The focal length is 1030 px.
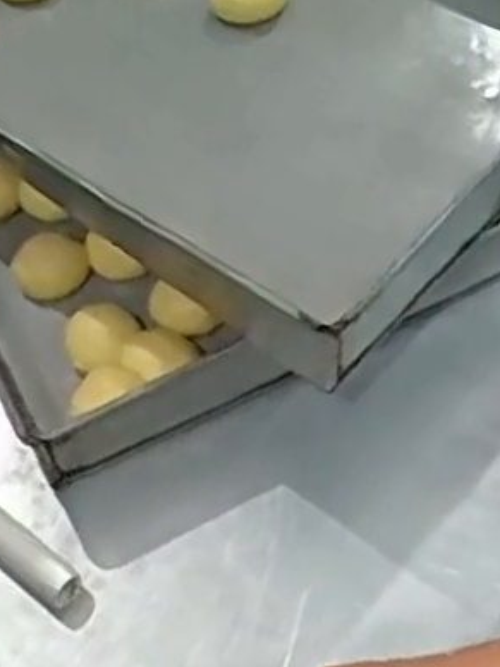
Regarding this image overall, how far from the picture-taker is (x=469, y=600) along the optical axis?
1.696 ft

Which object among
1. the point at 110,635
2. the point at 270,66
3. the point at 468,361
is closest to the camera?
the point at 110,635

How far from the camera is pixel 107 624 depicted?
0.510 m

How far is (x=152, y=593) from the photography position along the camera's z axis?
52.0 centimetres

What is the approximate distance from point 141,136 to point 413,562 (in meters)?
0.291

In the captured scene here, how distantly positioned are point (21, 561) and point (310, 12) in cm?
40.1

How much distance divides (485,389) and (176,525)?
0.190 metres

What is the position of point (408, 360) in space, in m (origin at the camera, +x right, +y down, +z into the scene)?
(0.089, 0.015, 0.594)

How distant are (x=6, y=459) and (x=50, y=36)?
28.1 centimetres

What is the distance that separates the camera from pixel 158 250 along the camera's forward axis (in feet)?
1.774

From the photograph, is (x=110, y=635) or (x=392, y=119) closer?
(x=110, y=635)

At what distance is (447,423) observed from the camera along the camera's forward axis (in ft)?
1.888

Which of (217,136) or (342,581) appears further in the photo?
(217,136)

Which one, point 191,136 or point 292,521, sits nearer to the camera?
point 292,521

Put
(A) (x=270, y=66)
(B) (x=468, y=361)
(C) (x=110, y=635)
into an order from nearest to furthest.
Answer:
(C) (x=110, y=635)
(B) (x=468, y=361)
(A) (x=270, y=66)

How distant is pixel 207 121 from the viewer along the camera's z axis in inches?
24.95

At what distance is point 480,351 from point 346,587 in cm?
16.4

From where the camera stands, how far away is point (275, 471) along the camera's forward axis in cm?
55.3

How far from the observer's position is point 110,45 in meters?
0.662

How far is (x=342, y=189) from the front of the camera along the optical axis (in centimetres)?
61.5

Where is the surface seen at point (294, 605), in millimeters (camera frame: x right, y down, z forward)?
(22, 134, 518)

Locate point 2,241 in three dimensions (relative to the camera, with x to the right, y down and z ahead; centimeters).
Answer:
(-16.3, -6.1, 66.9)

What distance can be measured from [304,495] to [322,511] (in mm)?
12
